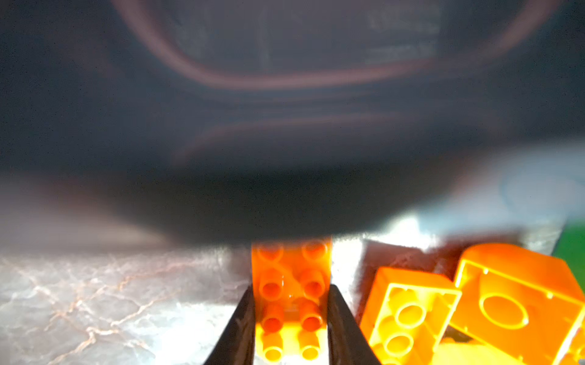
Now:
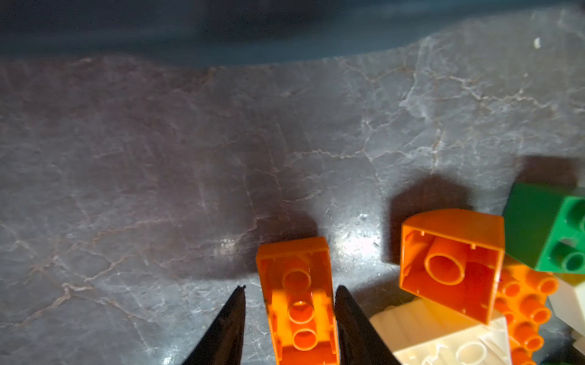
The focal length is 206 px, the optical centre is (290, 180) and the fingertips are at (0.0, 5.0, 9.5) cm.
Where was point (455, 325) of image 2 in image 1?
out of view
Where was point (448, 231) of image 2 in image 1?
[514, 273]
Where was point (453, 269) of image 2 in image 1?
[514, 313]
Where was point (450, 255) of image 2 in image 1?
[512, 298]
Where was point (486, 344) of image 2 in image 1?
out of view
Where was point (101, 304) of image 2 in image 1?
[128, 346]
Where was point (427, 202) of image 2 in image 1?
[478, 237]
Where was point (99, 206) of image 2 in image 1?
[127, 250]
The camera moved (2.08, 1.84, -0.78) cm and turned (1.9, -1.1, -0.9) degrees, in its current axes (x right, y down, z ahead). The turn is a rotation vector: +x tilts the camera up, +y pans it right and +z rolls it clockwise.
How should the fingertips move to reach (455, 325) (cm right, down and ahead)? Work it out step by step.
In image 1: out of view, so can't triangulate
Depth ≈ 9.1 cm
Right of the camera ≈ 7.4 cm
Down from the camera ≈ 6.0 cm
From the fingertips = (right, down, depth) − fingertips = (7.4, 6.0, 9.1) − (0.0, 5.0, 9.5) = (7.4, 1.0, -0.4) cm
Is that point where the fingertips would close? no
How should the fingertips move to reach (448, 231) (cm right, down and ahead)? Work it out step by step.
In image 1: (514, 273)
Lens distortion: small
Corrected for the turn = (514, 273) rotated by (-1.9, 1.1, 0.9) degrees = (525, 287)
Disparity in x = 525 − 448 = 77 px
Pixels from centre = 525 − 290 = 235 px
Depth = (focal length × move right − pixels from centre × move ahead) ÷ disparity = (206 × 2.08 − 235 × (-0.78)) ÷ 77 = (428.48 − (-183.3)) ÷ 77 = 611.78 ÷ 77 = 7.9 cm
Right of the camera ≈ 6.1 cm
Down from the camera ≈ 1.8 cm
From the fingertips = (right, down, depth) − fingertips = (6.1, 1.8, 7.9) − (0.0, 5.0, 9.5) = (6.1, -3.2, -1.6) cm
Is that point where the fingertips would close? no
